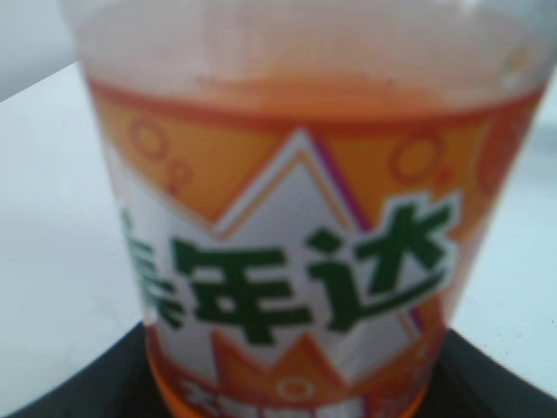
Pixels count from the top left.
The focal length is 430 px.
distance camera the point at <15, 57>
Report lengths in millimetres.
425 millimetres
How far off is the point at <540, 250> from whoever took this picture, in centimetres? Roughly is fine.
25 centimetres
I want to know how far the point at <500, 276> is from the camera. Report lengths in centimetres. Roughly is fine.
23 centimetres
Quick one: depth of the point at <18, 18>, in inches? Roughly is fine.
17 inches
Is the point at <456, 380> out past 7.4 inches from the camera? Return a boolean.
false
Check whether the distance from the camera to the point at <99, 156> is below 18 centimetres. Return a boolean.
false
